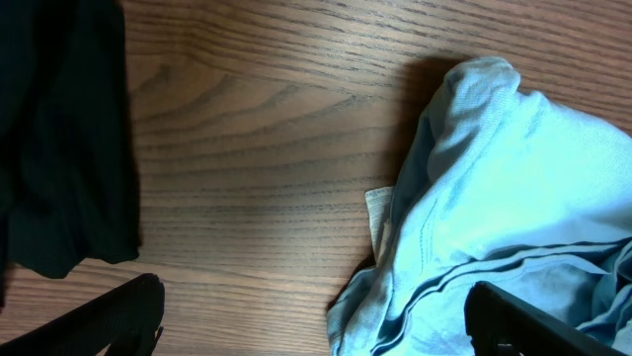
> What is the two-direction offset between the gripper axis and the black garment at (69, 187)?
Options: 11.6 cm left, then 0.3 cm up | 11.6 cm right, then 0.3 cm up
11.6 cm left, then 0.3 cm up
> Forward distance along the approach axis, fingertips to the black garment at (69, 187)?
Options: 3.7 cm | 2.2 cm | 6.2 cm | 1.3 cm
6.2 cm
